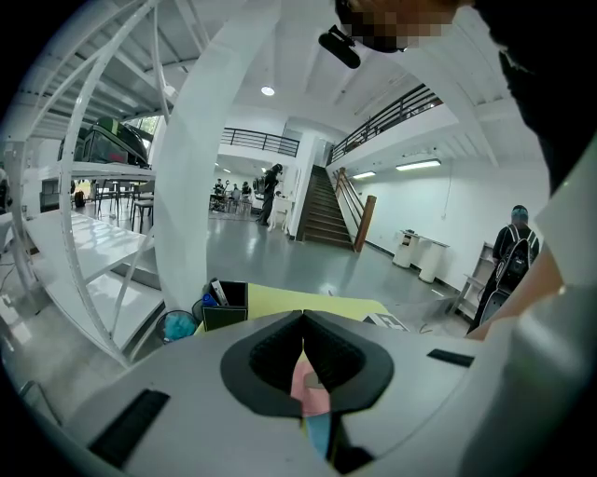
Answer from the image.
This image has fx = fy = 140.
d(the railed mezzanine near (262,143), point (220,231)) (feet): 15.0
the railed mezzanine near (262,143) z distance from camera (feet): 15.7
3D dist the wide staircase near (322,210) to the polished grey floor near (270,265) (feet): 7.6
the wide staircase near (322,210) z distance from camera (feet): 11.2
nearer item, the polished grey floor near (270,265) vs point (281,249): polished grey floor near (270,265)
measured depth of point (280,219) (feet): 10.2
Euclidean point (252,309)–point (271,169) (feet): 10.5
